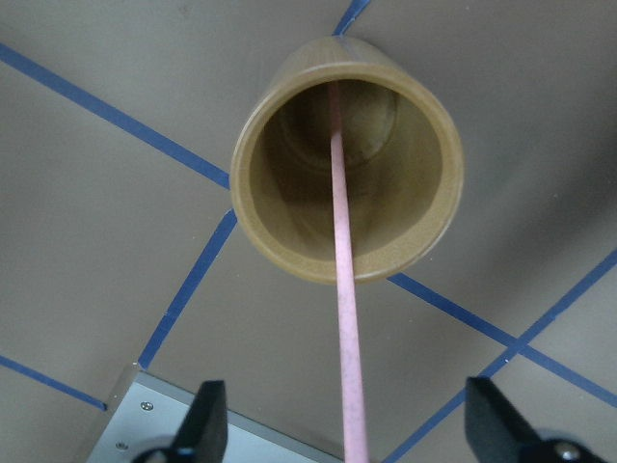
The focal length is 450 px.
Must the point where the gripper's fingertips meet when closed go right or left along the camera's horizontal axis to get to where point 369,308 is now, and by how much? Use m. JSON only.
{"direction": "right", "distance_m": 0.030}

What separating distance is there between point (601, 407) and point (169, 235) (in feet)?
1.220

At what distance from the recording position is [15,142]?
0.933ft

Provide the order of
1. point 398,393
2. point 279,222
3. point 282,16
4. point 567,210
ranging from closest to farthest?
point 279,222 → point 282,16 → point 567,210 → point 398,393

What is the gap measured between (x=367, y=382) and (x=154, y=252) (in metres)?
0.197

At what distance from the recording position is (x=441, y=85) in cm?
25.9

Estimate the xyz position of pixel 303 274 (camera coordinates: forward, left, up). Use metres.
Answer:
(0.175, 0.004, -0.018)

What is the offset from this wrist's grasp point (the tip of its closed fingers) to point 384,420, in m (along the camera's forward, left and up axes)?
(0.223, -0.049, -0.104)

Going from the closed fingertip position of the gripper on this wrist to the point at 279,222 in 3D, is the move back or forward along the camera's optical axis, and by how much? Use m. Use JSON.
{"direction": "forward", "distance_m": 0.027}

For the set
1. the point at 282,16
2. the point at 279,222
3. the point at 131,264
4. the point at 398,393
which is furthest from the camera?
the point at 398,393

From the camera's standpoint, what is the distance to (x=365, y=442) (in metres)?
0.136

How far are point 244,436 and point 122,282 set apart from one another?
171 mm

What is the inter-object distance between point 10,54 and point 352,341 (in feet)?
0.862

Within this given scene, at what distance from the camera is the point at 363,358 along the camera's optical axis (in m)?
0.352

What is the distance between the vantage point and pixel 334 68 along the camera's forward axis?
13.8 cm

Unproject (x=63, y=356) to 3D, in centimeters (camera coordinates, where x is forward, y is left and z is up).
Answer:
(36.5, 20.7, -10.5)

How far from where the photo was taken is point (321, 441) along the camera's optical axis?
398 mm

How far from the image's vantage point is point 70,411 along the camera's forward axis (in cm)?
39.5

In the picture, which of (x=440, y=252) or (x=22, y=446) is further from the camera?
(x=22, y=446)

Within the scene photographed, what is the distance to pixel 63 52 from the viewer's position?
0.259m

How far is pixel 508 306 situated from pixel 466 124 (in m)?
0.142

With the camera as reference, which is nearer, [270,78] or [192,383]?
[270,78]

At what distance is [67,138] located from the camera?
0.282m

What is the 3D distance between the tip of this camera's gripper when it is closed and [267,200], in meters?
0.084

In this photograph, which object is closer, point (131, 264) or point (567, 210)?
point (567, 210)

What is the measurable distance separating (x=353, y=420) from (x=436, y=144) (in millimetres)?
100

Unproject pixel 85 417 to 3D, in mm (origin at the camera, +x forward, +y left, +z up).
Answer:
(397, 205, -169)
